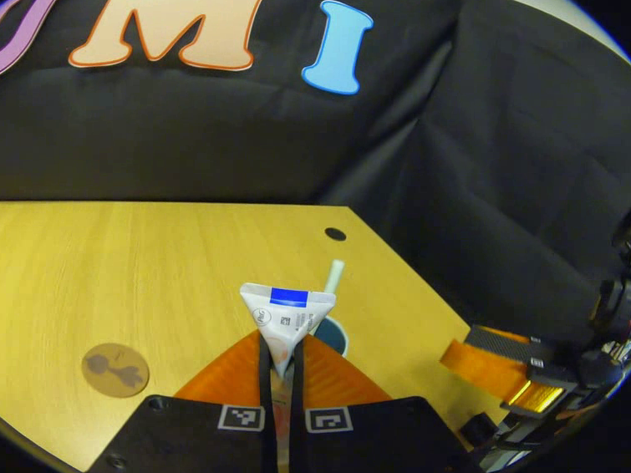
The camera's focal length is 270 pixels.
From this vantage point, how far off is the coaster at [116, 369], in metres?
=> 0.199
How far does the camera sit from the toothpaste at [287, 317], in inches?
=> 5.2
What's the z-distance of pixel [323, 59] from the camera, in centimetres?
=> 45.9
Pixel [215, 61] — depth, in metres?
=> 0.365
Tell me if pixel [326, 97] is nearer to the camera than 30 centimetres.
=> No.
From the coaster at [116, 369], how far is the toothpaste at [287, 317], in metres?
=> 0.243
